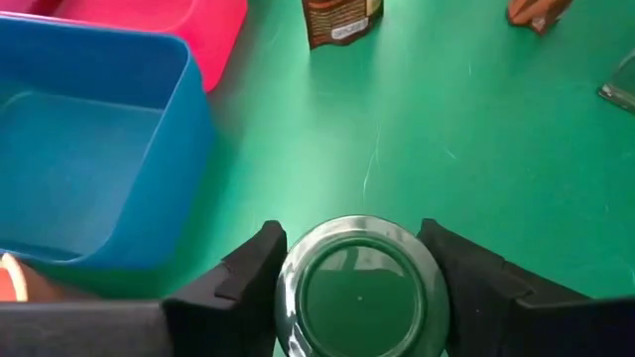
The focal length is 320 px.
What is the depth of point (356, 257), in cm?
7.0
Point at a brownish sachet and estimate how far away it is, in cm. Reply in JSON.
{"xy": [340, 19], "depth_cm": 22.4}
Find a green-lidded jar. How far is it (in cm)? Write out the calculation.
Pixel: (362, 305)
Opposite edges: (277, 286), (444, 286)
Size in the image = 444 - 277 = 167 px
True size ≈ 3.7 cm
Distance from the camera = focal length * true size / size in the image = 320 * 3.7 / 167 = 7.1 cm
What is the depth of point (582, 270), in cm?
17.1
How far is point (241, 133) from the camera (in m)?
0.207
